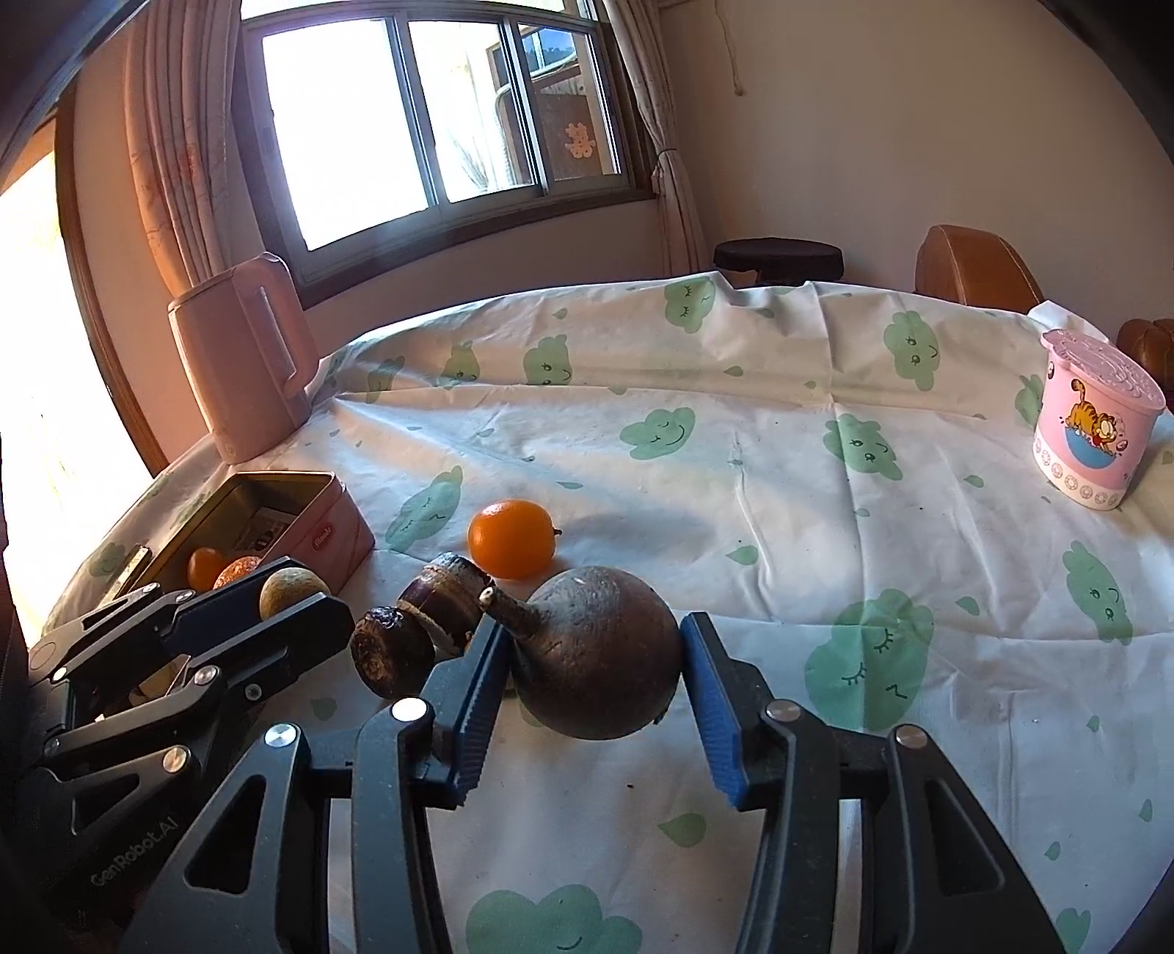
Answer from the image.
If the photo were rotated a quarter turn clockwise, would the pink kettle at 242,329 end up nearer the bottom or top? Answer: top
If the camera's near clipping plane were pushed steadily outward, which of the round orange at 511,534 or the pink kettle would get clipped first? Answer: the round orange
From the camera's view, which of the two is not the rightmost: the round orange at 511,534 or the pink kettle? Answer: the pink kettle
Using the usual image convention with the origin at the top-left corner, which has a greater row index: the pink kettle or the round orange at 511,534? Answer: the round orange
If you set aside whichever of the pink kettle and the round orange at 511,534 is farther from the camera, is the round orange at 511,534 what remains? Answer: yes
